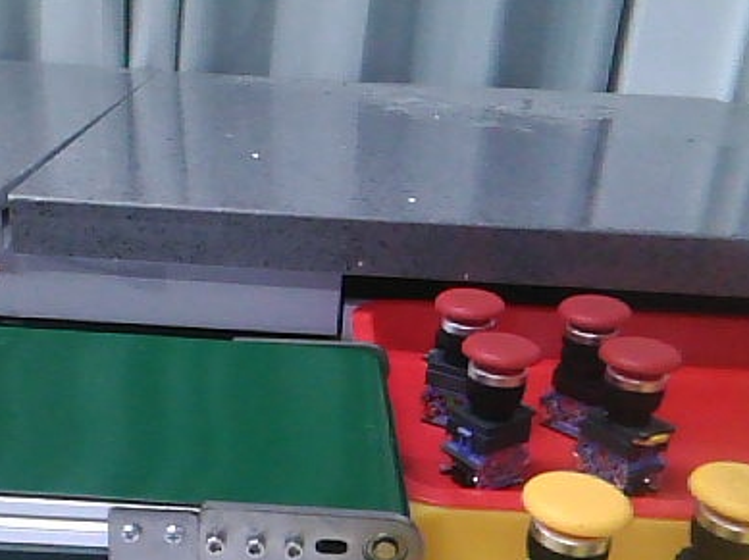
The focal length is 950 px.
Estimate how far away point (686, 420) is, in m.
0.57
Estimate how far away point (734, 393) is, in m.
0.60
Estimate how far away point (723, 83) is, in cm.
117.3
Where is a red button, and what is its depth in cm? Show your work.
Position in the image: (503, 353)
Endpoints: (464, 353), (540, 353)
Size in the image = 540 − 464 = 76 px
True size ≈ 3.6 cm
Depth = focal length × true size ÷ size in the image = 950 × 3.6 ÷ 76 = 45.0 cm
